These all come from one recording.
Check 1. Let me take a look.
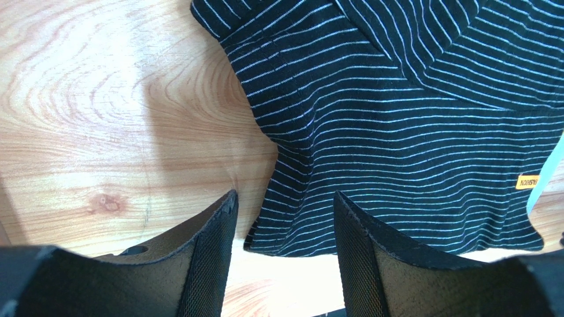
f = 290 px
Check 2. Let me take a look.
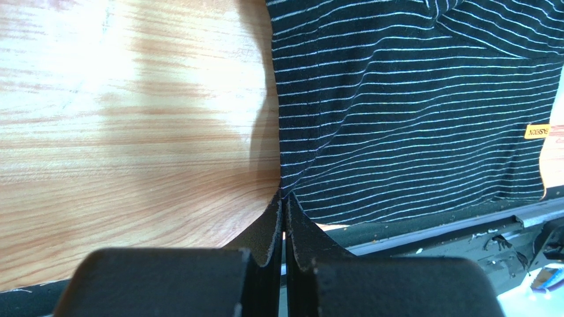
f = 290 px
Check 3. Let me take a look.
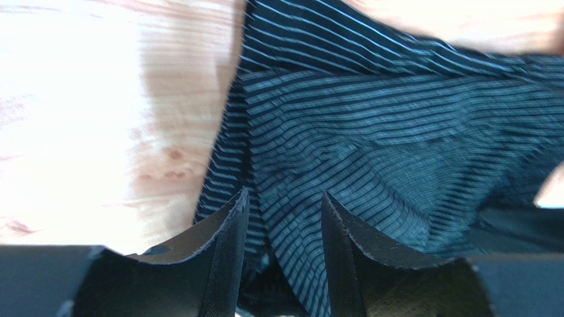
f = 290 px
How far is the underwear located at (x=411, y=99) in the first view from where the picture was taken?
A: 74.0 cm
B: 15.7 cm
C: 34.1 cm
B
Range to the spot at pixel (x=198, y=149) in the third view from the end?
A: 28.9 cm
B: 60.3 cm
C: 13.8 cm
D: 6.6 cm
C
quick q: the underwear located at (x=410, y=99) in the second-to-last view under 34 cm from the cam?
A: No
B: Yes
B
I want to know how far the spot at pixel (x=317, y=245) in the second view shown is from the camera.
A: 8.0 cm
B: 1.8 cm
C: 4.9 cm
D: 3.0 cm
A
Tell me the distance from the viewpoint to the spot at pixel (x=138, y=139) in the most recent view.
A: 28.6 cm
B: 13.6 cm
B
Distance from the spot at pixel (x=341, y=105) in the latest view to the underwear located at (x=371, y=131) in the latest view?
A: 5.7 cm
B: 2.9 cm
B
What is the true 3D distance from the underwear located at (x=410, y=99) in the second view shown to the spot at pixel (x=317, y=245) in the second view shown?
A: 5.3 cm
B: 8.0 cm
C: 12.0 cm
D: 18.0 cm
C
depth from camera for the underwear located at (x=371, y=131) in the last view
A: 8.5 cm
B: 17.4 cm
B
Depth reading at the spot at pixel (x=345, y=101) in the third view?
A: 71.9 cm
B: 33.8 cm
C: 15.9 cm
C
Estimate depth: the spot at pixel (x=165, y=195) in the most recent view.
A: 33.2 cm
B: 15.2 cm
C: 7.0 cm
B
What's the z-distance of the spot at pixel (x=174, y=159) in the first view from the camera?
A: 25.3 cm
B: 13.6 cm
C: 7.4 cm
B
